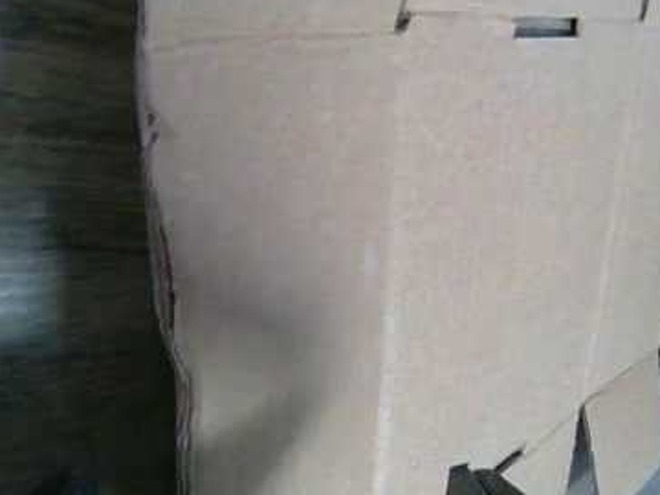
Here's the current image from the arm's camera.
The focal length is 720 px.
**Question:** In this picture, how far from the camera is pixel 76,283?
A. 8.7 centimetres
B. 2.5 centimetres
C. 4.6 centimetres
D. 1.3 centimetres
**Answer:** A

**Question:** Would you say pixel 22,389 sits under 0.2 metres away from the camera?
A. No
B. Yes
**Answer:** B

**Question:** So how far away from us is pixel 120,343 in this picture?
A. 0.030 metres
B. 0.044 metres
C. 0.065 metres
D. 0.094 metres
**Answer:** D

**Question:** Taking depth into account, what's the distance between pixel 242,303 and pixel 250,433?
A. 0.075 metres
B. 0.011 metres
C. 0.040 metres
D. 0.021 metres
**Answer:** D

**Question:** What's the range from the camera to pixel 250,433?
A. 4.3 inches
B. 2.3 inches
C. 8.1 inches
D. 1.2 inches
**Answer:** A

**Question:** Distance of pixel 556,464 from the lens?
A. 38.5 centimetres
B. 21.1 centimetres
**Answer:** B

